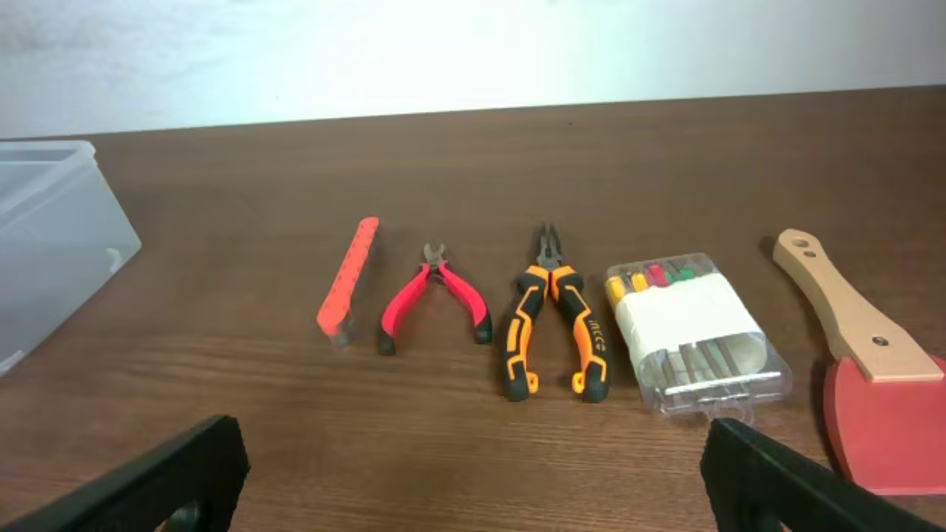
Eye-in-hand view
**Which way should the end effector shift to line up with the red-handled pliers at pixel (x=435, y=266), left or right? Use a full sentence.**
Relative to the end effector, the red-handled pliers at pixel (x=435, y=266) falls on the left.

**Relative to the TCP, is the cream handle at pixel (x=868, y=339) off to the right? True or false?**
True.

**What is the projected distance from the fingertips to the red-handled pliers at pixel (x=435, y=266) along the approach direction? In cm, please. Use a full sentence.**
To be level with the red-handled pliers at pixel (x=435, y=266), the gripper must still advance 25.6 centimeters.

**How far does the TCP still need to travel forward to reach the level of the cream handle at pixel (x=868, y=339)? In cm, please. Use a full sentence.**
The approach-axis offset between the TCP and the cream handle at pixel (x=868, y=339) is 15.0 centimeters.

